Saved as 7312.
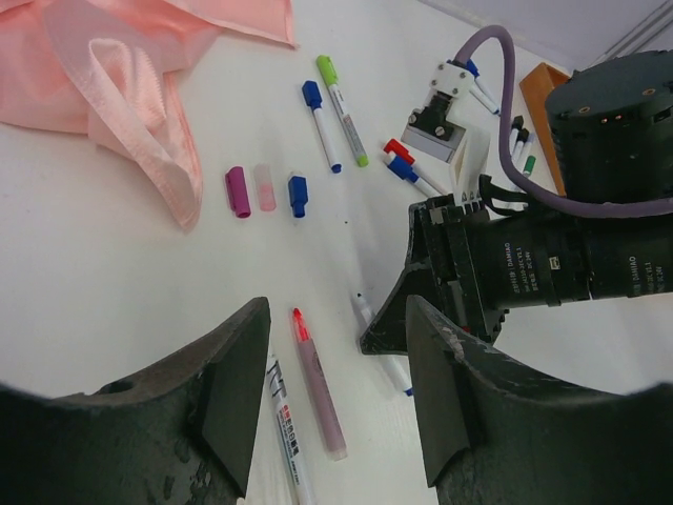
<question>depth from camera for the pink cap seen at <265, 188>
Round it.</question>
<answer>Around 33 centimetres.</answer>
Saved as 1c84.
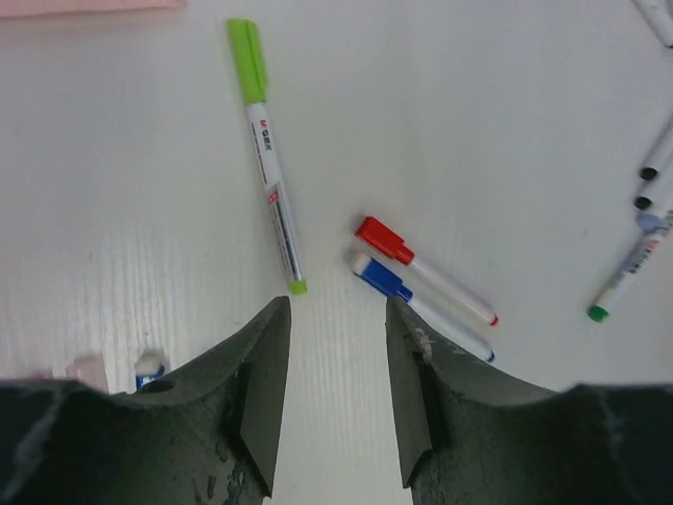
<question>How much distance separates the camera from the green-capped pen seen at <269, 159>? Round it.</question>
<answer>About 21 centimetres from the camera.</answer>
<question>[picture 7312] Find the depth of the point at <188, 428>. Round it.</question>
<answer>Looks like 7 centimetres.</answer>
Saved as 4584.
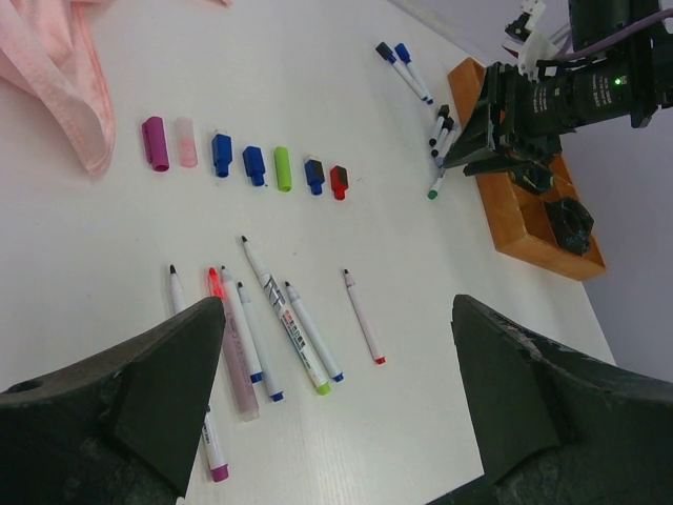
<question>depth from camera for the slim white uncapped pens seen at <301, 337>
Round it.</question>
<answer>Looks like 31 centimetres.</answer>
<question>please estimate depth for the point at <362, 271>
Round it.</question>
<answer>Roughly 39 centimetres from the viewpoint.</answer>
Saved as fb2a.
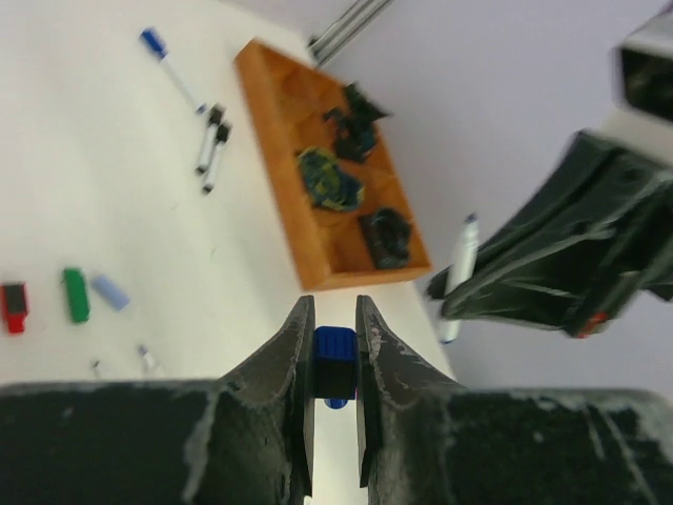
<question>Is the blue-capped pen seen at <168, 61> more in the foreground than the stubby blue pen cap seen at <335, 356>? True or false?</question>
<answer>false</answer>
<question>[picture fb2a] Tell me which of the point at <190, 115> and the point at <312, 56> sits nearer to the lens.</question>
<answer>The point at <190, 115>, it seems.</answer>
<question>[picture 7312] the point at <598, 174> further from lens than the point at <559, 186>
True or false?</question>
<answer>false</answer>
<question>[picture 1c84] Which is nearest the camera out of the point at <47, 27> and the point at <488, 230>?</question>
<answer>The nearer one is the point at <47, 27>.</answer>
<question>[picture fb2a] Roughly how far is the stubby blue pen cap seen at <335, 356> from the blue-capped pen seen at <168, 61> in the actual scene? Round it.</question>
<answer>Just about 47 centimetres.</answer>
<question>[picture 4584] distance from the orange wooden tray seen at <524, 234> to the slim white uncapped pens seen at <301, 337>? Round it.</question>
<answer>Best guess: 37 centimetres.</answer>
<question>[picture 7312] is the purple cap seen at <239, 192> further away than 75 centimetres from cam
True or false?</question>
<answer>false</answer>
